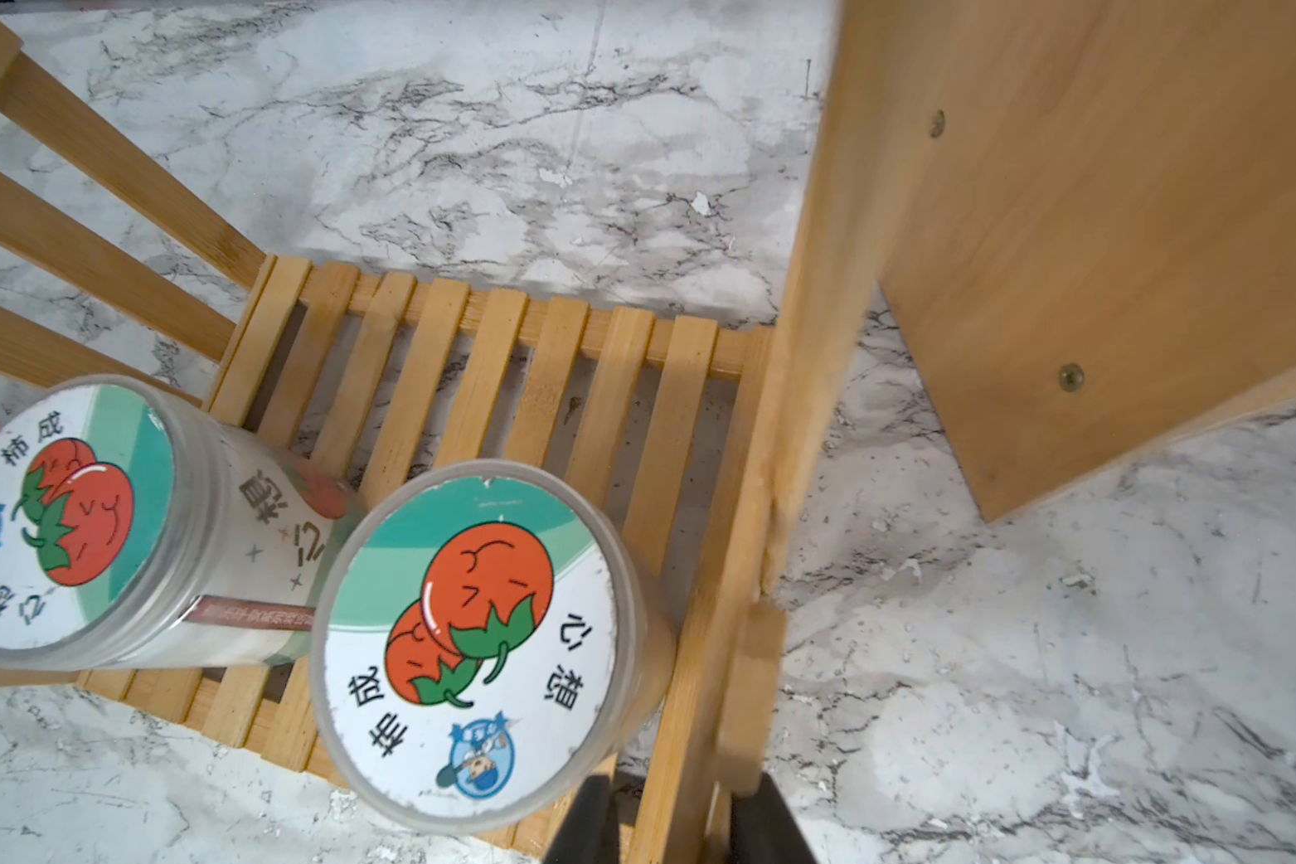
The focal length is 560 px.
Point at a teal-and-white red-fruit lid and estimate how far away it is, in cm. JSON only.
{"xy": [478, 623], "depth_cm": 12.8}
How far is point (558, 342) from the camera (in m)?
0.25
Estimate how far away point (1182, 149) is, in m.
0.12
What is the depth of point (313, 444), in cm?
27.0
